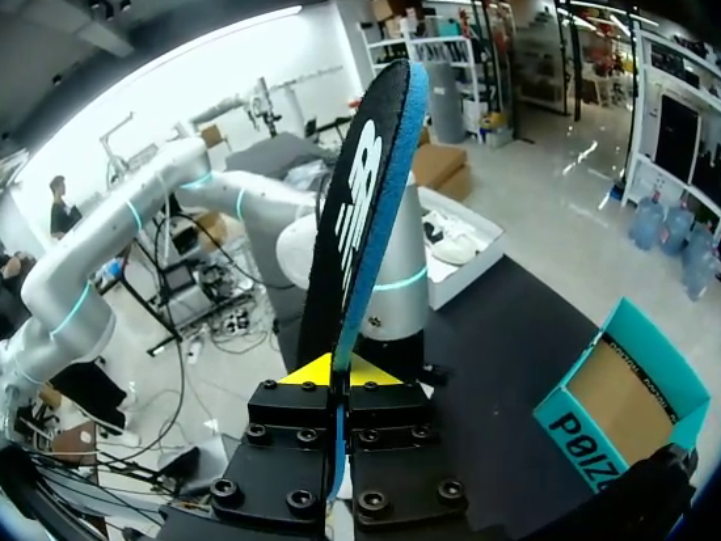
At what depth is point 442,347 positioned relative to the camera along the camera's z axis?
2.039 ft

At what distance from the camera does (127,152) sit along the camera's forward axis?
297.9 centimetres

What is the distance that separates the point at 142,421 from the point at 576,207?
3982mm

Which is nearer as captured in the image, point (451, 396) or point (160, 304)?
point (451, 396)

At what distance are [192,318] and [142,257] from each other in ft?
2.330

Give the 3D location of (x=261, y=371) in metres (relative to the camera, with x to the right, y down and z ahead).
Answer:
(-0.595, 0.625, 1.546)

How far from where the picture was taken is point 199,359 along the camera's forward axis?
65.92 inches

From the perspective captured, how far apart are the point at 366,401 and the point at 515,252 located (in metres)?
2.057

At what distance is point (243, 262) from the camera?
223.7 cm

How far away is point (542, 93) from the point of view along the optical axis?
375.9 centimetres

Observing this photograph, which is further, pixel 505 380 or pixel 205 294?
pixel 205 294

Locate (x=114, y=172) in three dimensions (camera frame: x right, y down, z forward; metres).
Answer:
(-1.586, -0.621, 1.184)

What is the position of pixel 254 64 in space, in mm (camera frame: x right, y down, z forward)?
(-1671, -3350, 3367)

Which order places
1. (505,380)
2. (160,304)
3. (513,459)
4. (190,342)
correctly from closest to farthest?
(513,459), (505,380), (160,304), (190,342)

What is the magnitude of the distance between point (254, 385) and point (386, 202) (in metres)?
1.697

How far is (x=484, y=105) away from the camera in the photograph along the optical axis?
9.222 feet

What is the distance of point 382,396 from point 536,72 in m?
6.225

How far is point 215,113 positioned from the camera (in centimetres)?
117.6

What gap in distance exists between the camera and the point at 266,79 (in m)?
3.602

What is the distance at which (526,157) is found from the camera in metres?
2.686

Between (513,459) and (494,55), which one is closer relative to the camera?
(513,459)

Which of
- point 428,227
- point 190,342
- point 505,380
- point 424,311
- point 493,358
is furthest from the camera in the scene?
point 190,342
